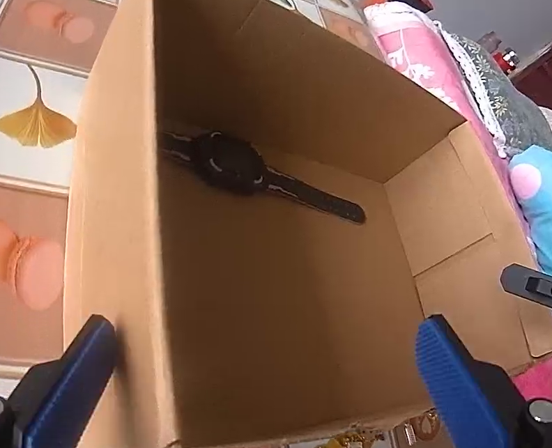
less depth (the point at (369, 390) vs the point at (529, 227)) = The point at (369, 390)
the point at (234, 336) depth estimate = 233 millimetres
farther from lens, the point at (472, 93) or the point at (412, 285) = The point at (472, 93)
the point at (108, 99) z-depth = 180 millimetres
